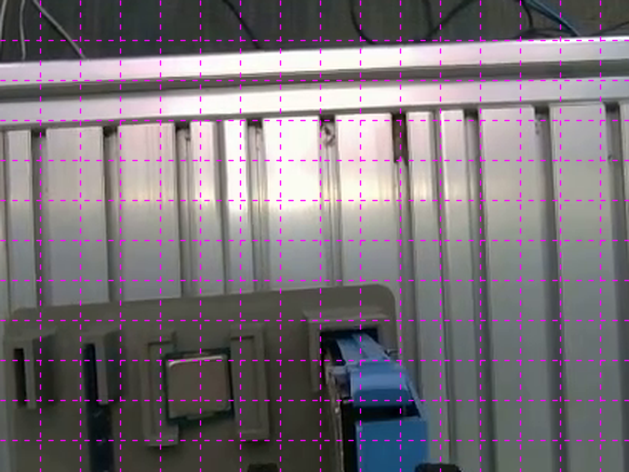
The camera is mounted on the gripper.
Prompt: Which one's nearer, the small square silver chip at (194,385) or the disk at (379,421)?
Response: the disk

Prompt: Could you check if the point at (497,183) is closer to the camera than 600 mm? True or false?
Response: true

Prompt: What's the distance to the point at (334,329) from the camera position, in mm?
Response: 297 mm

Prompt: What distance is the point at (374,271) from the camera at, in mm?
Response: 336 mm

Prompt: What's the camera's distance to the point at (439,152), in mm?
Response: 340 mm

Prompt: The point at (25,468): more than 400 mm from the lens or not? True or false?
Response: false

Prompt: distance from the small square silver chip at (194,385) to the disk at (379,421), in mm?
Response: 161 mm

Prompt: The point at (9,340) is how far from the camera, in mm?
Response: 299 mm

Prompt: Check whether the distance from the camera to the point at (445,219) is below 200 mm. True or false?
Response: false

